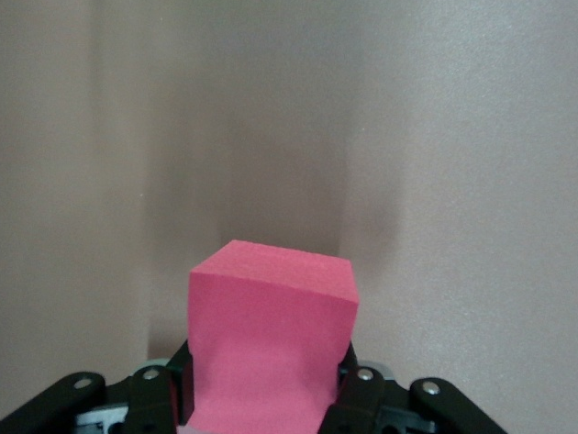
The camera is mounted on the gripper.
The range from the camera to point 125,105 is 22 cm.
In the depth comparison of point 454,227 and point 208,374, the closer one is point 208,374.
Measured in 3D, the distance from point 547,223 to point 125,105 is 25 cm.
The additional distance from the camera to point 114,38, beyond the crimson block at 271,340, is 10 cm.
